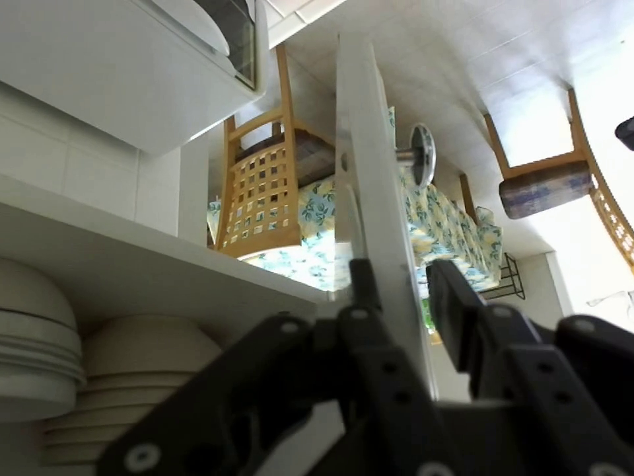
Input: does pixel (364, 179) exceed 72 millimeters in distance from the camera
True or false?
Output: True.
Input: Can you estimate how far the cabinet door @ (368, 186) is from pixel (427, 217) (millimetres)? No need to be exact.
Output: 2001 millimeters.
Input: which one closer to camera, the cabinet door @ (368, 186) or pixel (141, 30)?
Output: The cabinet door @ (368, 186).
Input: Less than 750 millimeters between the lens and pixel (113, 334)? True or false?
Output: True.
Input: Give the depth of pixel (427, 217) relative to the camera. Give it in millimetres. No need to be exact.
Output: 2122 millimeters.
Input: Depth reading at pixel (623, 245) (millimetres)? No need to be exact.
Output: 2418 millimeters.
